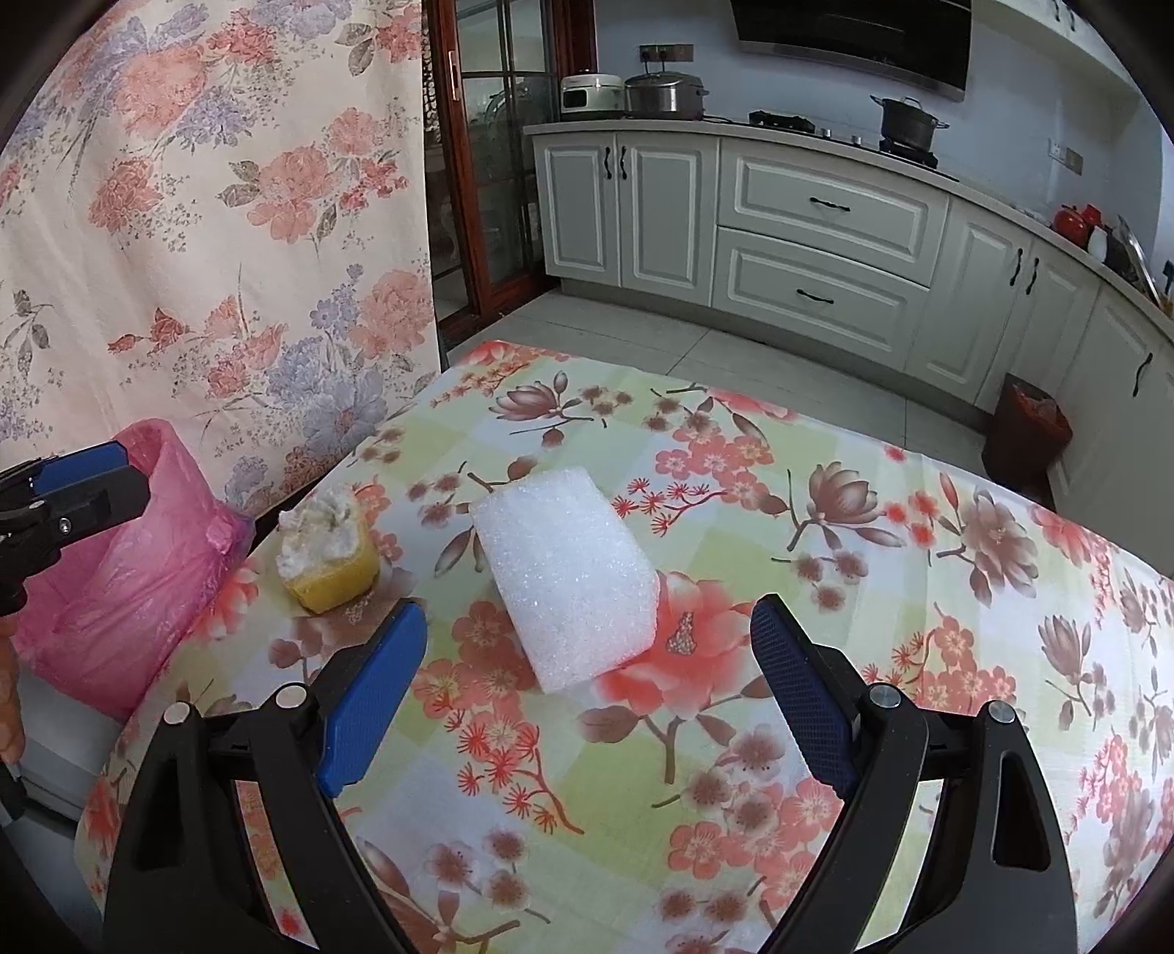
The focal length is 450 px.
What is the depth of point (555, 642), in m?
0.15
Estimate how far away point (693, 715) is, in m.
0.17
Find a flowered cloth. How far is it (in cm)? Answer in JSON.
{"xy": [650, 806], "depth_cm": 14.1}
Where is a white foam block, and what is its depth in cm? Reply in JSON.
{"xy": [577, 581], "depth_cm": 14.8}
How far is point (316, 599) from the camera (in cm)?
20.0
